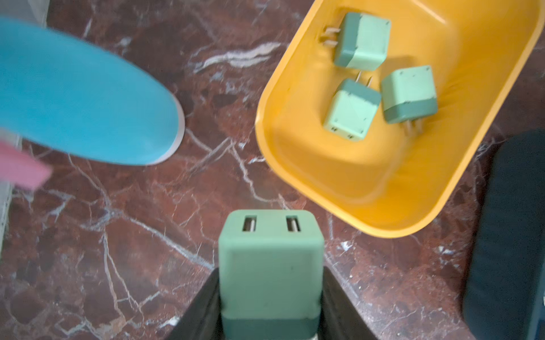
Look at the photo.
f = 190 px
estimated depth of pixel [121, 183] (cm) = 20.9
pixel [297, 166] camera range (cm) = 20.7
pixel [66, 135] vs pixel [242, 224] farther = pixel [66, 135]
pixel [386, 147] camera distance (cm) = 20.9
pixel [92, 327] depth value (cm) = 20.8
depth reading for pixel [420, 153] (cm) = 18.9
